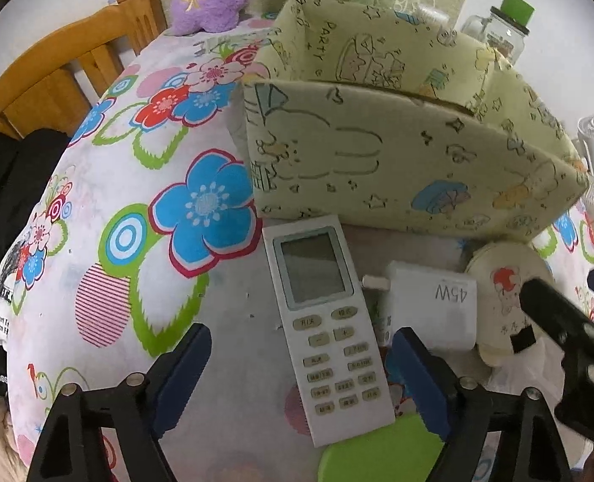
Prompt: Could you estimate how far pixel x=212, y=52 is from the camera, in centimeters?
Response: 26.5 cm

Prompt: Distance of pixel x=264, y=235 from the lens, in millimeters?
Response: 143 mm

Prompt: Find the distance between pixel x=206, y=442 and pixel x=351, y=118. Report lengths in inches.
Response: 7.0 in

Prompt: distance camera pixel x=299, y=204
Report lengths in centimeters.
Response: 14.3 cm

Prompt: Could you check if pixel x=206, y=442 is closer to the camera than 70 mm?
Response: No

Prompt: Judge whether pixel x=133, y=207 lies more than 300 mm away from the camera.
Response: No

